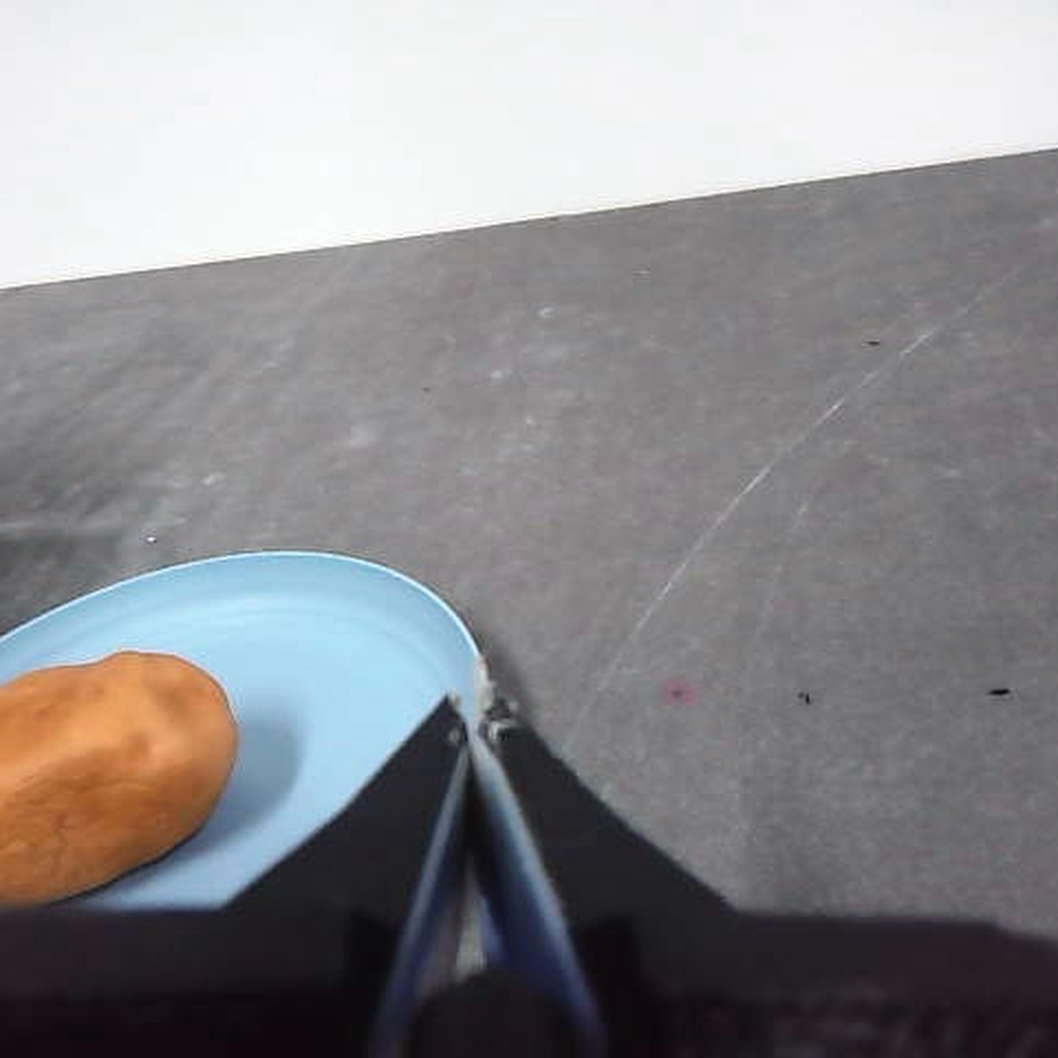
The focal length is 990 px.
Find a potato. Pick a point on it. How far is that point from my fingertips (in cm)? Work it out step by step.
Where the fingertips would meet: pixel (473, 717), depth ≈ 13.4 cm
Potato: pixel (62, 776), depth ≈ 24.9 cm
Forward = object depth - fingertip depth = 24.9 - 13.4 = 11.5 cm
Right of the fingertips ≈ -10.2 cm
Down from the fingertips ≈ 3.7 cm
Distance = √(forward² + right² + down²) = √(11.5² + (-10.2)² + 3.7²) = 15.8 cm
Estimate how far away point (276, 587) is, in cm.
36.6
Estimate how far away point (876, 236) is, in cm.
59.7
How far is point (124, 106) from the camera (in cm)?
76.3
